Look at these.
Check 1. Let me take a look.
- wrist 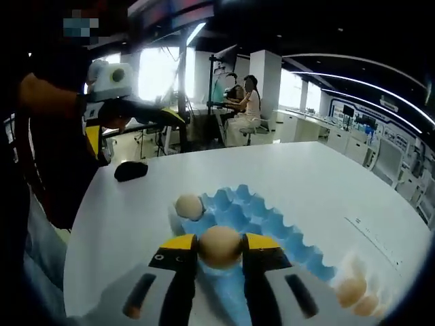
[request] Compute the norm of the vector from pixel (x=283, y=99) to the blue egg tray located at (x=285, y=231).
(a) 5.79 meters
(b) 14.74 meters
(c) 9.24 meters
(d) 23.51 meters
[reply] a
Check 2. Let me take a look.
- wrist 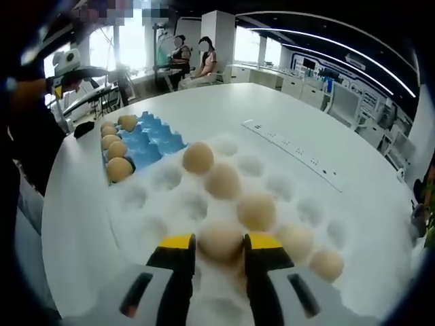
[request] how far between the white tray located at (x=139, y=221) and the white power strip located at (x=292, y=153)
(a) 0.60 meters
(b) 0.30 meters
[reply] b
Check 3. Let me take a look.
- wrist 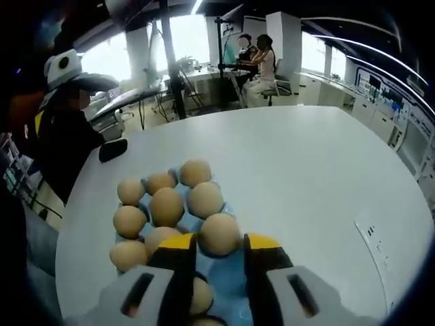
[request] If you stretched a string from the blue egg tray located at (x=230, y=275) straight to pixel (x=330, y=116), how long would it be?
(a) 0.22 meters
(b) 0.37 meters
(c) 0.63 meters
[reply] c
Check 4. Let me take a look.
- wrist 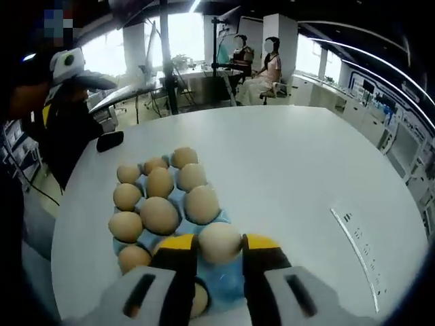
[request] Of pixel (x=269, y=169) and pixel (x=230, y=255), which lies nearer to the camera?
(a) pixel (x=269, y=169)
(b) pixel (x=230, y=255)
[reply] b
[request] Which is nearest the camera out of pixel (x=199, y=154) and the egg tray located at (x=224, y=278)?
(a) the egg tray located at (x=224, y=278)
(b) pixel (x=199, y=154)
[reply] a
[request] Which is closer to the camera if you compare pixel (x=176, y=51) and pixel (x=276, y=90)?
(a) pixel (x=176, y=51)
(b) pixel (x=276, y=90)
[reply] b
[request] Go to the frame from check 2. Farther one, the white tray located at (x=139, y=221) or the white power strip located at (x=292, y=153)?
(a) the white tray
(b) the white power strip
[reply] b
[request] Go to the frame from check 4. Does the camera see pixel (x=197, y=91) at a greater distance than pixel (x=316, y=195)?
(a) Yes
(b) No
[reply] a
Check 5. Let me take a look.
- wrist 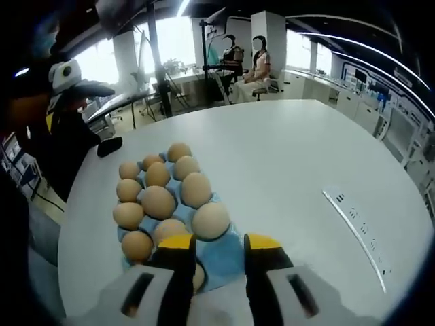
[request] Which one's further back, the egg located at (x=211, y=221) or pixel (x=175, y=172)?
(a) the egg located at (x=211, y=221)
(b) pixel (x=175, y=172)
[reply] b
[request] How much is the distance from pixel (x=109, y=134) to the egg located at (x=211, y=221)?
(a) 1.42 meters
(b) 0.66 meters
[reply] a
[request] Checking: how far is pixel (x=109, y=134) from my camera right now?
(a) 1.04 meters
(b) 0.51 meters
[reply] a
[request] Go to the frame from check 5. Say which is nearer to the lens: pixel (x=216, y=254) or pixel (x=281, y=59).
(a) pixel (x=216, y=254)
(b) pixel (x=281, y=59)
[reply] a
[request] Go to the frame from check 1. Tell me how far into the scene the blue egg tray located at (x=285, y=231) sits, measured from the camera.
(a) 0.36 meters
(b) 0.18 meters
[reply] b
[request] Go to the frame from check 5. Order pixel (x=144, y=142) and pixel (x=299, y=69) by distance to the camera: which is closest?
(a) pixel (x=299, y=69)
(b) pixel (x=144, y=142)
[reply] b
